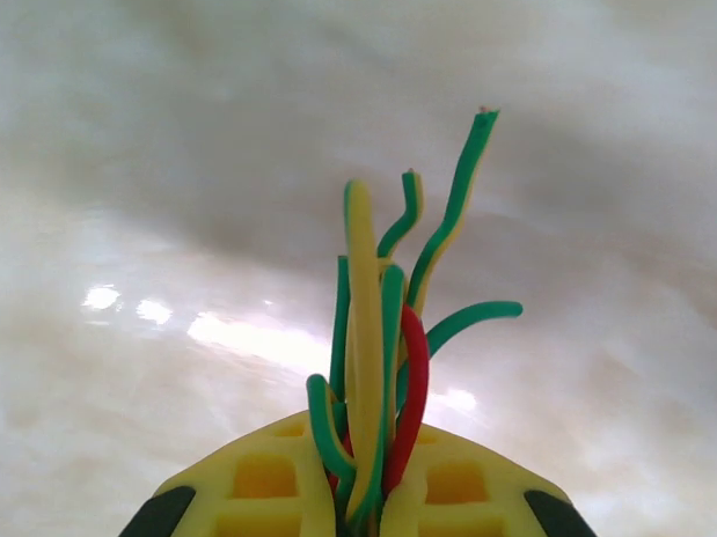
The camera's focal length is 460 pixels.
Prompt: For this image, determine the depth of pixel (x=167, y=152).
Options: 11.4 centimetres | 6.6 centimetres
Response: 11.4 centimetres

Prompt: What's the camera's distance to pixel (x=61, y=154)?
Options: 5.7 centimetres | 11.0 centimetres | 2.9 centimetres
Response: 11.0 centimetres

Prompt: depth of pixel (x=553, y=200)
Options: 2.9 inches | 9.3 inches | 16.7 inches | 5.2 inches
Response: 5.2 inches

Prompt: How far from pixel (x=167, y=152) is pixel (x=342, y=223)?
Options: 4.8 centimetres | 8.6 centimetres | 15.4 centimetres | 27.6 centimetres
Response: 4.8 centimetres

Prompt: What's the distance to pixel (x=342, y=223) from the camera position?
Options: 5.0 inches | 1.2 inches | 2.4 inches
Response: 5.0 inches

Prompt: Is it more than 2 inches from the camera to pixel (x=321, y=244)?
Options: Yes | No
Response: Yes

